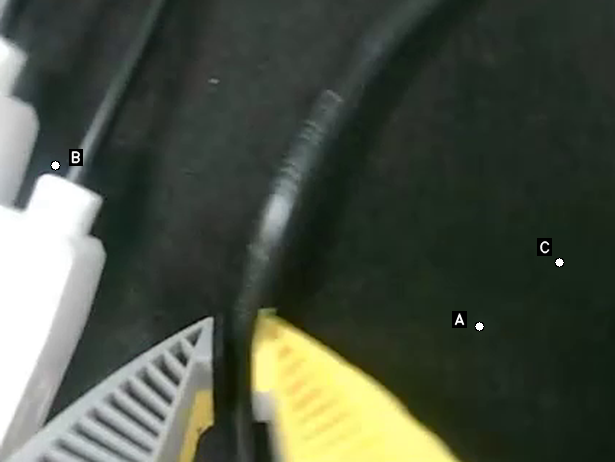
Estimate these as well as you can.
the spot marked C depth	12 centimetres.
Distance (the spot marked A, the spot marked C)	2 centimetres.
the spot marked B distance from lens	12 centimetres.
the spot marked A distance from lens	12 centimetres.
